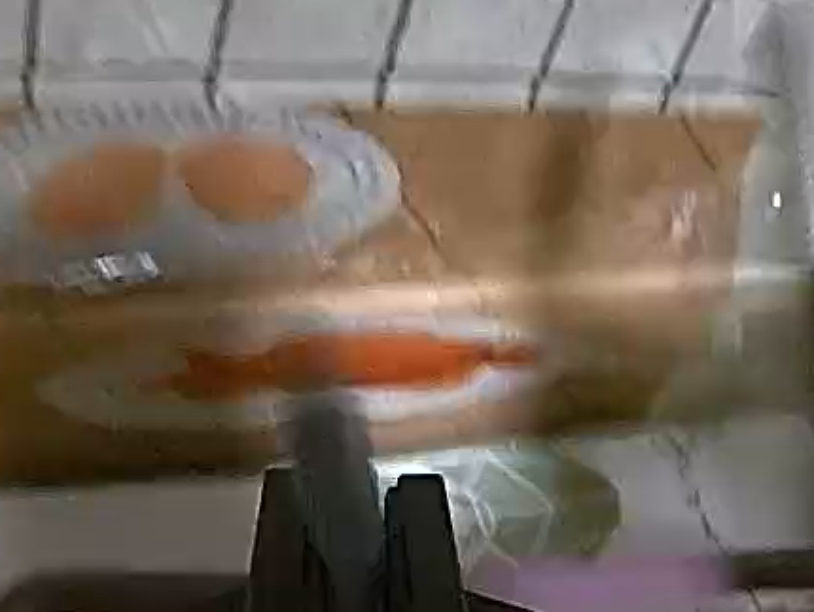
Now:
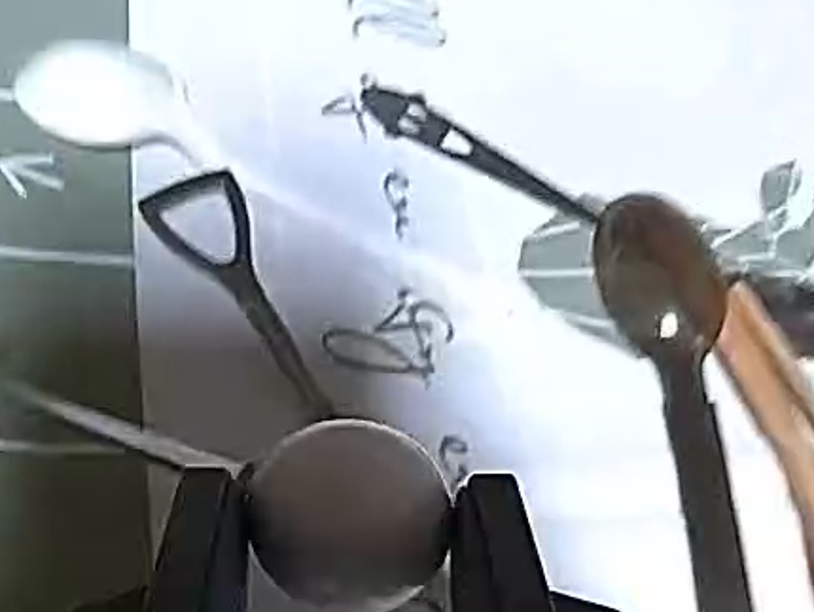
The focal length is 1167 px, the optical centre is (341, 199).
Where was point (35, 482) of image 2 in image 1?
out of view
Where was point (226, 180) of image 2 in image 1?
out of view
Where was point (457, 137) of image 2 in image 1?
out of view
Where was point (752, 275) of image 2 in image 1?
out of view
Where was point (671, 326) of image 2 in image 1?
out of view
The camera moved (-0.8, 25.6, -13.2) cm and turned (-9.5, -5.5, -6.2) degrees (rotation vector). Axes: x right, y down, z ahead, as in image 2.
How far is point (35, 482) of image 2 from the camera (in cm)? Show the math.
In image 1: out of view, so can't triangulate
Depth by eye ≈ 21.7 cm
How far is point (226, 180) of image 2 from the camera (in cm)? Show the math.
In image 1: out of view, so can't triangulate
Depth by eye ≈ 27.6 cm
